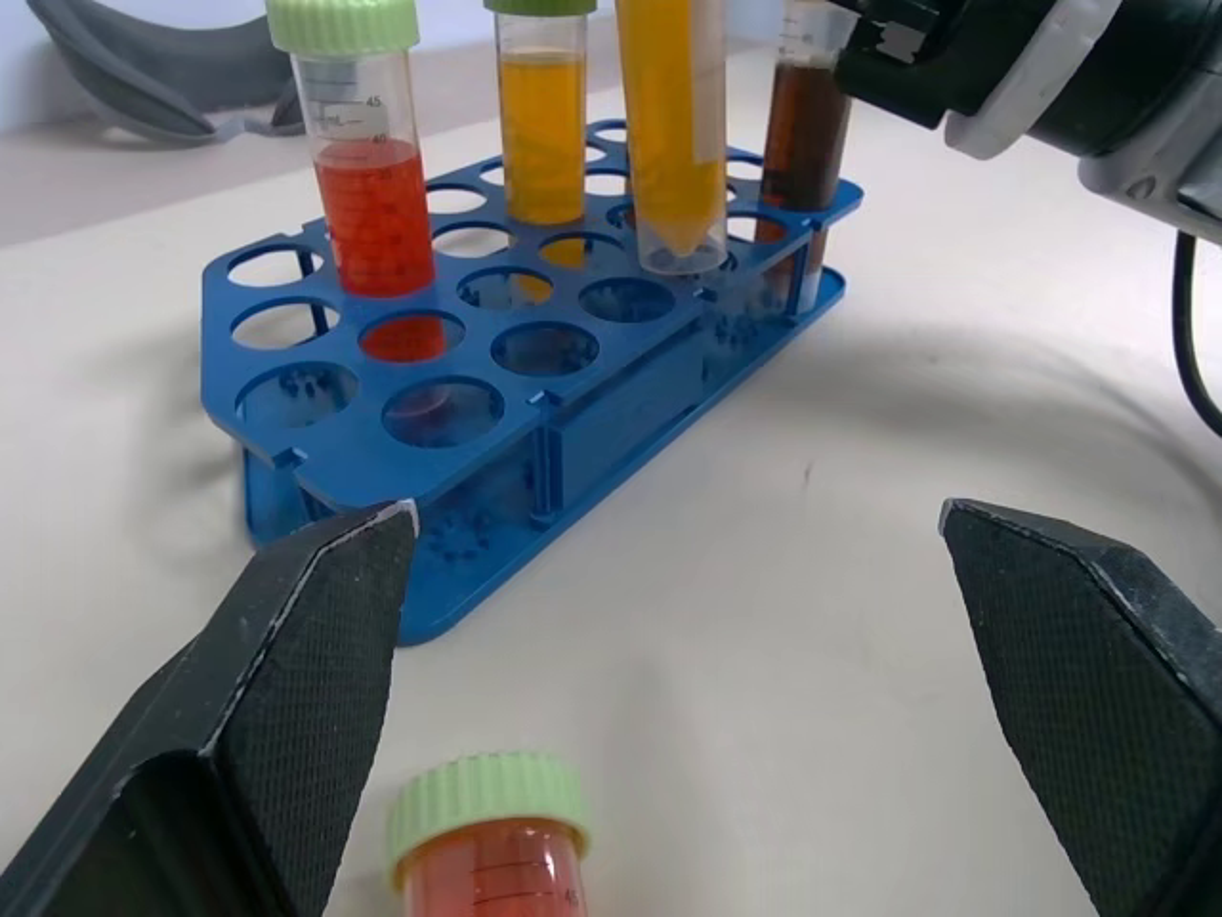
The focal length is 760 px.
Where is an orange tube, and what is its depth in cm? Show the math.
Pixel: (545, 127)
Edges: (501, 112), (585, 112)
Size in the image = 585 - 501 = 84 px
Physical size ≈ 2.7 cm
Depth = focal length × physical size / size in the image = 760 × 2.7 / 84 = 24.4 cm
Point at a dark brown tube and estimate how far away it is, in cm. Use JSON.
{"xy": [806, 134], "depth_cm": 26.0}
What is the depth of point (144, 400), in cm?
25.4
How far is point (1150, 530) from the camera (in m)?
0.213
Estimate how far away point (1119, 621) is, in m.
0.068
